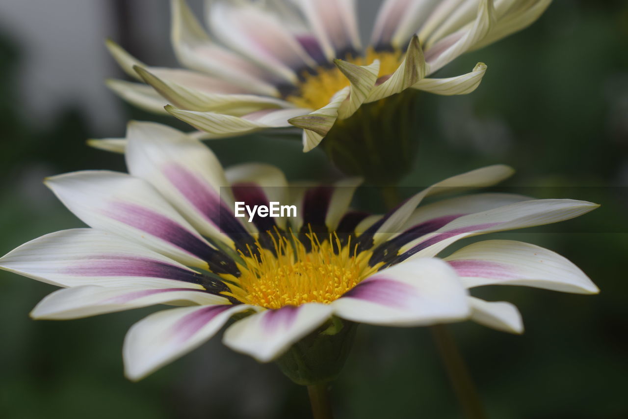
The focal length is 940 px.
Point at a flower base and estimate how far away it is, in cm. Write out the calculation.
Pixel: (376, 139)
Edge pixels: (338, 167), (417, 107)
Apparent size = sqrt((417 - 338)**2 + (167 - 107)**2) = 99 px
Actual size ~ 1.5 cm
Distance from the camera = focal length * actual size / apparent size = 940 * 1.5 / 99 = 14.2 cm
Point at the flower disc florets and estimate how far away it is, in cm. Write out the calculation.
Pixel: (300, 271)
Edge pixels: (239, 281), (367, 261)
Apparent size = sqrt((367 - 239)**2 + (281 - 261)**2) = 130 px
Actual size ~ 1.8 cm
Distance from the camera = focal length * actual size / apparent size = 940 * 1.8 / 130 = 13.0 cm
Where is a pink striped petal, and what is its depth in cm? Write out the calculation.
Pixel: (495, 224)
Edge pixels: (401, 248), (597, 205)
Apparent size = sqrt((597 - 401)**2 + (248 - 205)**2) = 201 px
Actual size ~ 2.4 cm
Distance from the camera = focal length * actual size / apparent size = 940 * 2.4 / 201 = 11.2 cm
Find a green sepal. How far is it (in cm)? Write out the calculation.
Pixel: (319, 353)
Edge pixels: (288, 377), (356, 324)
Apparent size = sqrt((356 - 288)**2 + (377 - 324)**2) = 86 px
Actual size ~ 1.1 cm
Distance from the camera = focal length * actual size / apparent size = 940 * 1.1 / 86 = 12.0 cm
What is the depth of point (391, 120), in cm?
13.9
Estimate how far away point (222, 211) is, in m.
0.138
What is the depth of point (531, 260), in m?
0.111
